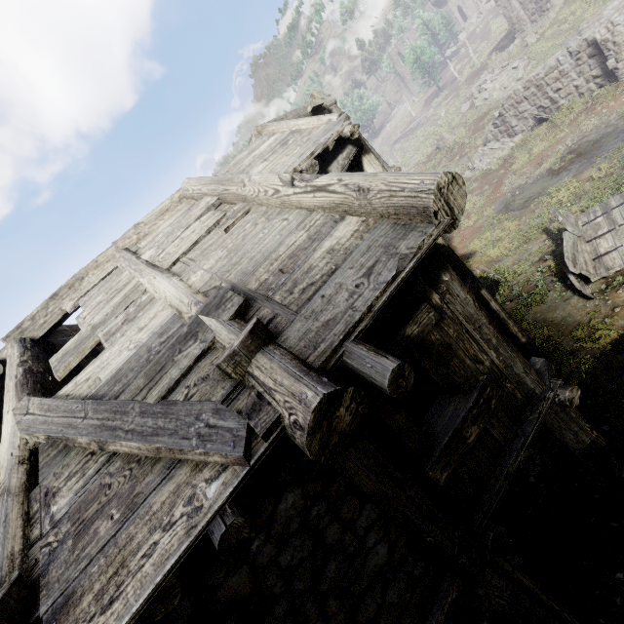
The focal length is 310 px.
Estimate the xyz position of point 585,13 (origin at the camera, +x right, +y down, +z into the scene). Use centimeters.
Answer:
(1911, -2088, 2180)

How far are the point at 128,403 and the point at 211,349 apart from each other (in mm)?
971

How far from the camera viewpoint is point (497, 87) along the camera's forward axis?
24.6 m

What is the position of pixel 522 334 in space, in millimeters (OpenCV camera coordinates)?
(5030, 548, 7469)

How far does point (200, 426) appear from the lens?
7.97ft

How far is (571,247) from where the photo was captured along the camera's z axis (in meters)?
7.65

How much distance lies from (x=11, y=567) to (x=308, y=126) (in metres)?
7.54

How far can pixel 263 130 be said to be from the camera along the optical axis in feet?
24.8

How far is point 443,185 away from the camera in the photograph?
277 cm

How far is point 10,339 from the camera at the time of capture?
581cm

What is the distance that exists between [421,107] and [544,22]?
41794mm

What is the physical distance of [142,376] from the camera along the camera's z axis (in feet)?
10.7

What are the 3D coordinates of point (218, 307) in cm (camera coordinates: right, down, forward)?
(-100, -5, 334)

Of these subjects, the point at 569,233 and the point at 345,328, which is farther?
the point at 569,233

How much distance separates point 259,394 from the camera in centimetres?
242

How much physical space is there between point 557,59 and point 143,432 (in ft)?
72.5

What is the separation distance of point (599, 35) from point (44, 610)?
73.2ft

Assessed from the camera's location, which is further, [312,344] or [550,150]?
[550,150]

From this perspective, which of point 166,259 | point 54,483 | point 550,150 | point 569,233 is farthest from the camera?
point 550,150

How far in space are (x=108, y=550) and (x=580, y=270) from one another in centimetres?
945

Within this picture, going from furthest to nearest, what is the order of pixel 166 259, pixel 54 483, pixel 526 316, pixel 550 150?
pixel 550 150 > pixel 526 316 > pixel 166 259 > pixel 54 483

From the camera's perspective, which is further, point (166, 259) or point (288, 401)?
point (166, 259)

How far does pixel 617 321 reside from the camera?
22.6 ft
